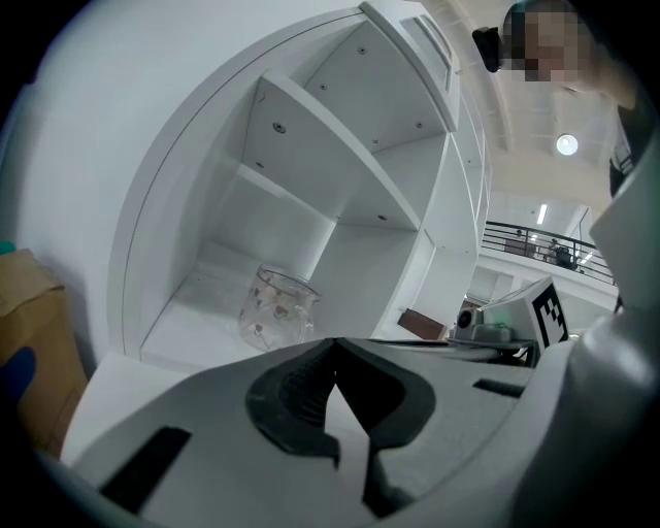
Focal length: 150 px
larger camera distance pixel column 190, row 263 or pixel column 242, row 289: pixel column 242, row 289
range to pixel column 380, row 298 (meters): 0.229
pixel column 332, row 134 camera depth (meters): 0.113
